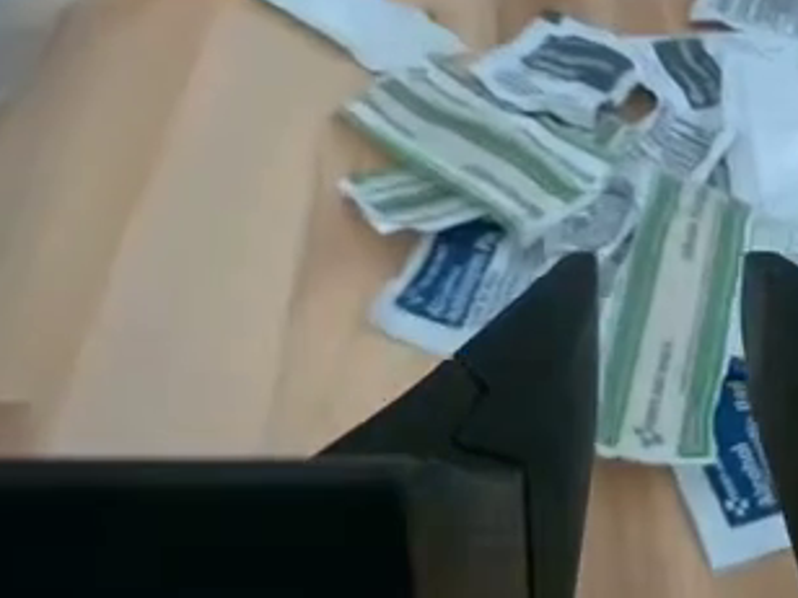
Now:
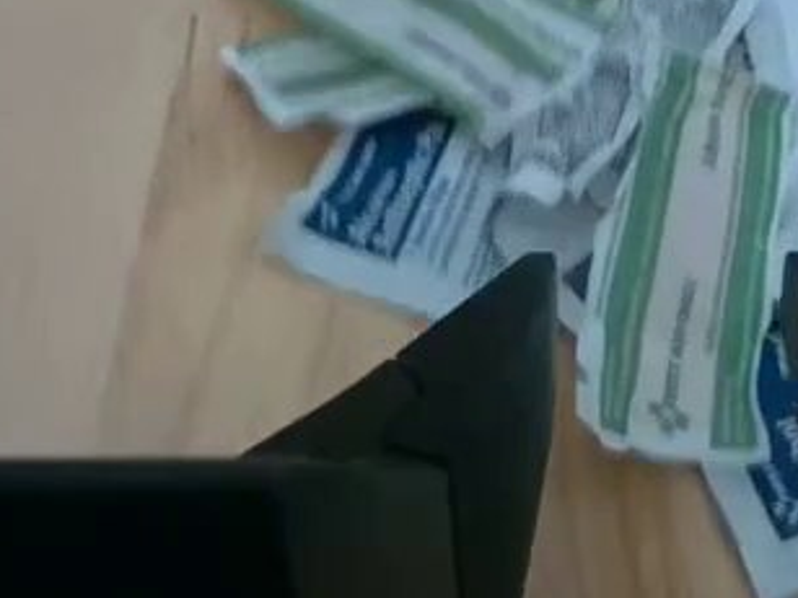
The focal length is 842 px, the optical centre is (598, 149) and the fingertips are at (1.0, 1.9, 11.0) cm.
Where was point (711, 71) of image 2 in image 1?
[691, 189]
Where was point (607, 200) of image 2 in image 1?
[610, 283]
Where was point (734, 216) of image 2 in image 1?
[704, 294]
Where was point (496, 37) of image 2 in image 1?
[532, 168]
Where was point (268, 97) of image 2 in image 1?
[372, 213]
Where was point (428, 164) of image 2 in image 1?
[484, 260]
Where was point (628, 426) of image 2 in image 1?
[618, 441]
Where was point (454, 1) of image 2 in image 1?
[502, 142]
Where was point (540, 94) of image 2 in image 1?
[563, 209]
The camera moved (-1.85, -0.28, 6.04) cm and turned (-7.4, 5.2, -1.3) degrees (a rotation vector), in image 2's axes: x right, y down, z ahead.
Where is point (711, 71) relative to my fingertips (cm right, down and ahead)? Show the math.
Same point in image 1: (691, 189)
Lens distortion: small
Corrected for the turn = (691, 189) rotated by (7.4, -5.2, 1.3) degrees = (615, 81)
Parallax in x = 615 - 711 = -96 px
Pixels from centre = 615 - 598 = 17 px
Depth = (focal length * move right - pixels from centre * move ahead) / parallax = (842 * (-1.85) - 17 * 6.04) / (-96) = (-1557.7 - 102.68) / (-96) = -1660.38 / (-96) = 17.3 cm
Right of the camera = (x - centre x) * depth / focal length = (711 - 598) * 17.3 / 842 = 2.3 cm
Down from the camera = (y - centre y) * depth / focal length = (71 - 149) * 17.3 / 842 = -1.6 cm
From the fingertips = (right, down, depth) - fingertips = (2.3, -1.6, 17.3) - (1.0, 1.9, 11.0) = (1.3, -3.5, 6.3) cm
Between the fingers? no
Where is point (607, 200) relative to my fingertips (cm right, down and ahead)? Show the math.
Same point in image 1: (610, 283)
Lens distortion: small
Corrected for the turn = (610, 283) rotated by (7.4, -5.2, 1.3) degrees = (532, 173)
Parallax in x = 532 - 607 = -75 px
Pixels from centre = 532 - 598 = -66 px
Depth = (focal length * move right - pixels from centre * move ahead) / parallax = (842 * (-1.85) - (-66) * 6.04) / (-75) = (-1557.7 - (-398.64)) / (-75) = -1159.06 / (-75) = 15.5 cm
Right of the camera = (x - centre x) * depth / focal length = (607 - 598) * 15.5 / 842 = 0.2 cm
Down from the camera = (y - centre y) * depth / focal length = (200 - 149) * 15.5 / 842 = 0.9 cm
From the fingertips = (right, down, depth) - fingertips = (0.2, 0.9, 15.5) - (1.0, 1.9, 11.0) = (-0.8, -1.0, 4.5) cm
Between the fingers? no
